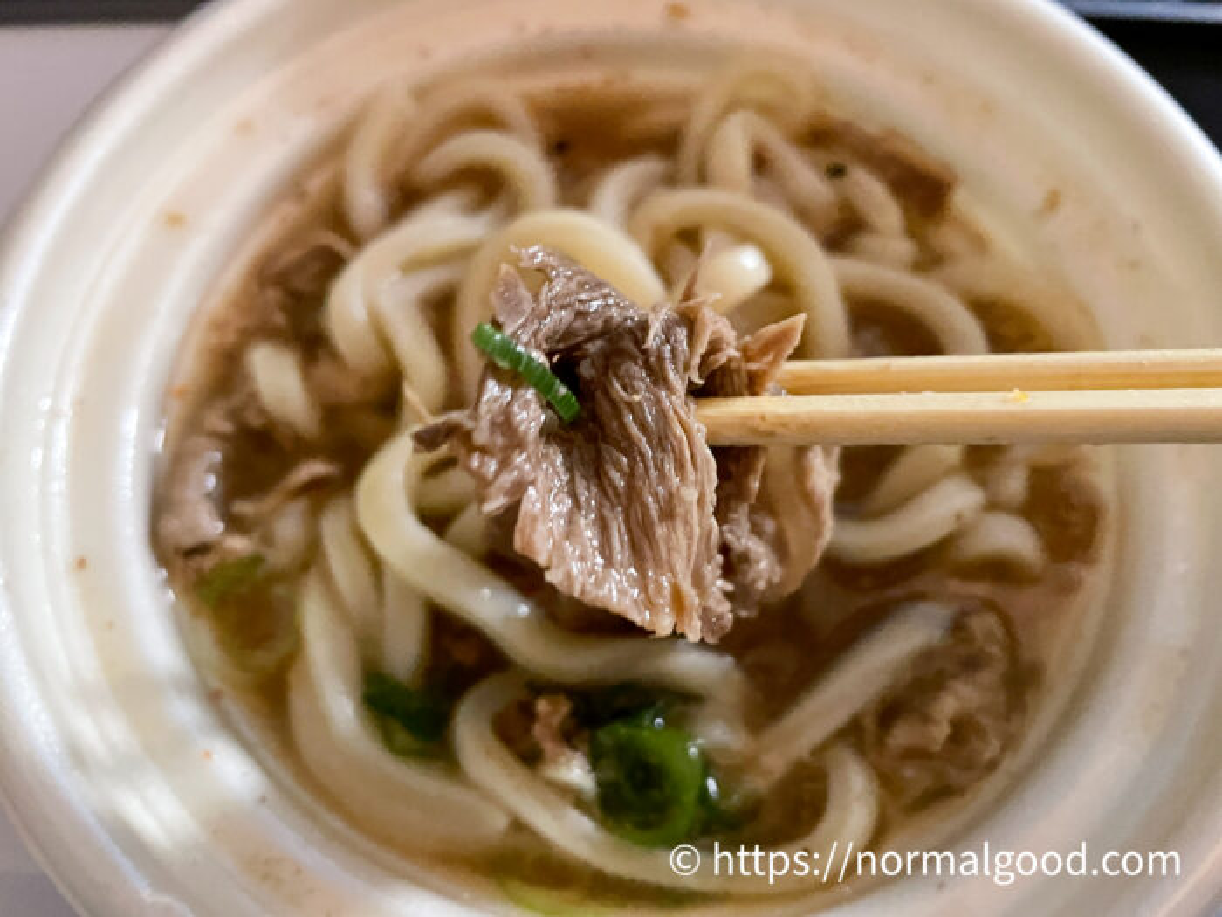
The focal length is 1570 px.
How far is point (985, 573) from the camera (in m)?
0.218
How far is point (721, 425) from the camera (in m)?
0.182
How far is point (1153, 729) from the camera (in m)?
0.190
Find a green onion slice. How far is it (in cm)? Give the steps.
Pixel: (526, 369)
Edge pixels: (475, 327), (578, 413)
Span in the image = sqrt((578 - 475)^2 + (413 - 327)^2) = 134 px
Physical span: about 1.5 cm
Depth = focal length * physical span / span in the image = 1570 * 1.5 / 134 = 17.6 cm
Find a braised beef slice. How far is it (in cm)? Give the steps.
Pixel: (625, 453)
Edge pixels: (521, 254), (720, 634)
Span in the image = sqrt((720 - 521)^2 + (634 - 254)^2) = 429 px
Physical span: about 5.0 cm
Depth = focal length * physical span / span in the image = 1570 * 5.0 / 429 = 18.3 cm
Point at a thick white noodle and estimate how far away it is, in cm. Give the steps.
Pixel: (618, 851)
Edge pixels: (461, 764), (866, 844)
Span in the image = sqrt((866 - 461)^2 + (844 - 764)^2) = 413 px
Physical span: about 5.4 cm
Depth = focal length * physical span / span in the image = 1570 * 5.4 / 413 = 20.5 cm
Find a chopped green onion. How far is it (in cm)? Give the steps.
Pixel: (648, 783)
Edge pixels: (617, 722), (679, 842)
Span in the image = sqrt((679 - 617)^2 + (842 - 722)^2) = 135 px
Physical span: about 1.8 cm
Depth = focal length * physical span / span in the image = 1570 * 1.8 / 135 = 20.9 cm
